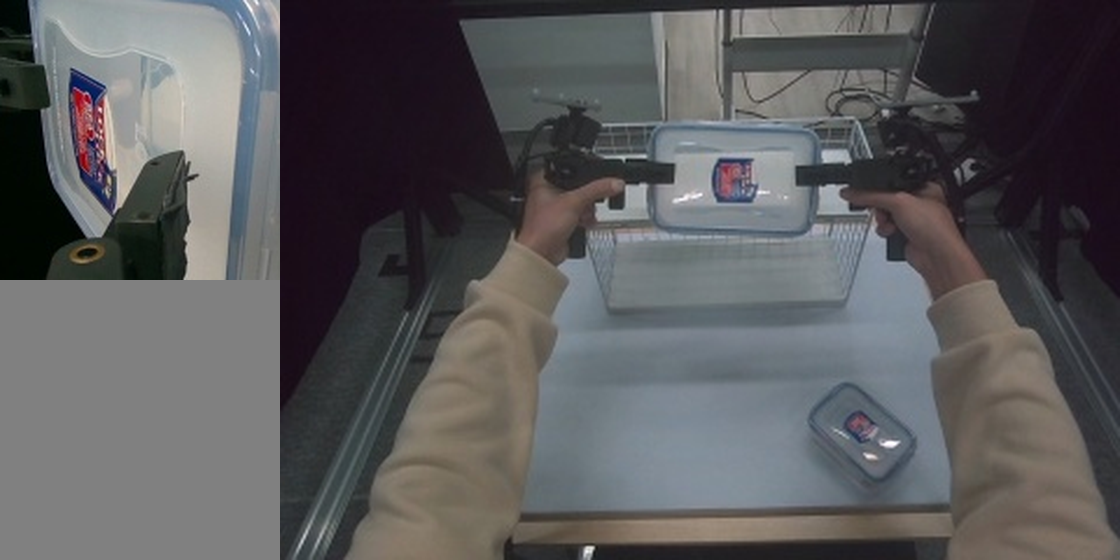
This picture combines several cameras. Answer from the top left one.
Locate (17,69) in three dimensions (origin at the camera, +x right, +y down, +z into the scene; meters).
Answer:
(-0.059, -0.035, 0.221)

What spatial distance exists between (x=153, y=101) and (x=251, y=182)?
0.283 ft

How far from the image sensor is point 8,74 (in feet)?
0.735

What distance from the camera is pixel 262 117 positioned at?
8.9 cm

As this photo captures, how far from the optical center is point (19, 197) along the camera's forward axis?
4.234 feet

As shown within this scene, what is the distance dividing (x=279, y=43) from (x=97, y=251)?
2.26 inches

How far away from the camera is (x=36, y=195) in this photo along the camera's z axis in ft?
4.309

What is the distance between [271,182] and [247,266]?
28mm

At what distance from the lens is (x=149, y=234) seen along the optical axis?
7.4 cm

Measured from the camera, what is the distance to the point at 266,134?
90 mm

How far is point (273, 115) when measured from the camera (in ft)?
0.291

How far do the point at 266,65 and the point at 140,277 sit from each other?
5.1cm

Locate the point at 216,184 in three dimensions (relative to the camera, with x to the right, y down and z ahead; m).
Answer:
(0.023, 0.013, 0.119)

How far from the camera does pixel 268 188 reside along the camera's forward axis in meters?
0.097

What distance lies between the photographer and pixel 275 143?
91 mm

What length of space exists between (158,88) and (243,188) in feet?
0.260

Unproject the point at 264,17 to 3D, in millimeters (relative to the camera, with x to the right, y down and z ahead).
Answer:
(28, -27, 88)
